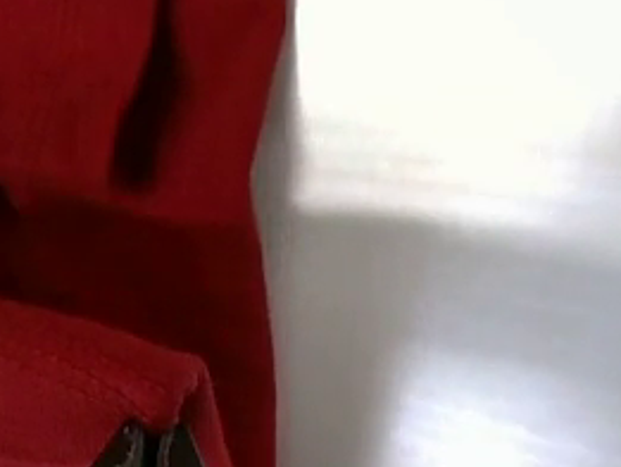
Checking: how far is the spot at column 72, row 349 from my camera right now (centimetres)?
15.8 centimetres
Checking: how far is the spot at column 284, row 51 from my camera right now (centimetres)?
20.0 centimetres
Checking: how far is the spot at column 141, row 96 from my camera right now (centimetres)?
20.9 centimetres
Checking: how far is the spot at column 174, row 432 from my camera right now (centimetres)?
13.8 centimetres
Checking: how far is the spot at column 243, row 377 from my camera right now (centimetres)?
21.8 centimetres
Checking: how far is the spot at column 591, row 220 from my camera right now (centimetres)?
18.3 centimetres
